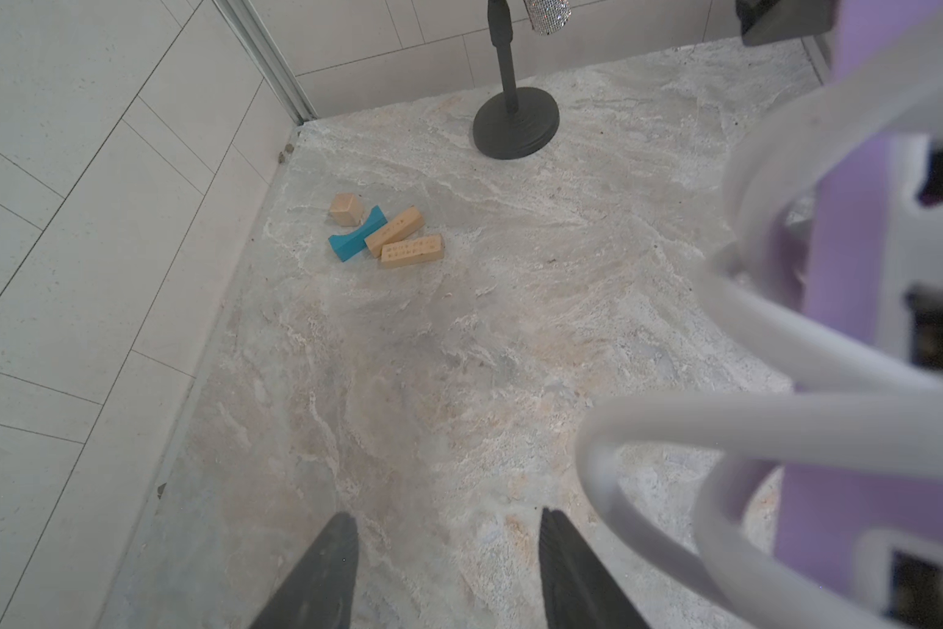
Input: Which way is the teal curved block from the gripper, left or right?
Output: To center on the teal curved block, the arm must translate left.
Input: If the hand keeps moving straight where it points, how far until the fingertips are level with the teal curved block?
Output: Along the gripper's pointing direction, the teal curved block lies ahead of the fingertips by 41.7 cm.
